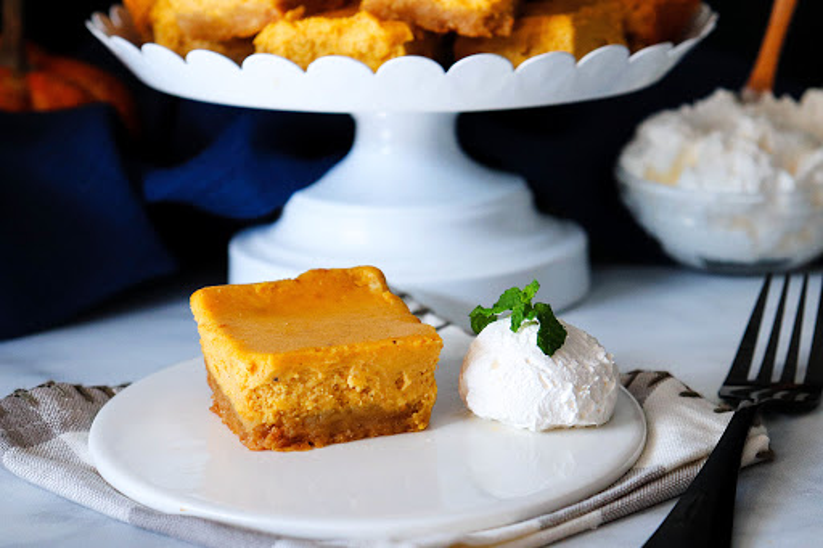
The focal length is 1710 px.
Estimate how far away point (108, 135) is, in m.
0.63
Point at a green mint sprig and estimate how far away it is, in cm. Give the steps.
Position in the image: (523, 314)
Edge pixels: (478, 306), (566, 333)
Size in pixels = √((566 − 478)² + (333 − 306)²) = 92 px
Physical size ≈ 2.6 cm
Distance from the camera = focal length × physical size ÷ size in pixels = 1710 × 2.6 ÷ 92 = 48.3 cm
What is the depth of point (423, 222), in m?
0.60
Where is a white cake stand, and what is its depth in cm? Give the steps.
Position in the image: (410, 161)
Edge pixels: (92, 31), (584, 233)
Size in pixels = √((584 − 92)² + (233 − 31)²) = 532 px
Physical size ≈ 18.6 cm
Distance from the camera = focal length × physical size ÷ size in pixels = 1710 × 18.6 ÷ 532 = 59.8 cm
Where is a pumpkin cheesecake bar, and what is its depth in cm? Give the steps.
Position in the image: (317, 360)
Edge pixels: (201, 344), (433, 370)
Size in pixels = √((433 − 201)² + (370 − 344)²) = 233 px
Physical size ≈ 6.5 cm
Distance from the camera = focal length × physical size ÷ size in pixels = 1710 × 6.5 ÷ 233 = 47.7 cm
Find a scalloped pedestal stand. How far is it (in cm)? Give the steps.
Position in the image: (418, 222)
Edge pixels: (238, 235), (585, 241)
Size in pixels = √((585 − 238)² + (241 − 235)²) = 347 px
Physical size ≈ 12.4 cm
Distance from the camera = focal length × physical size ÷ size in pixels = 1710 × 12.4 ÷ 347 = 61.1 cm
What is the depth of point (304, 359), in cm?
46.0
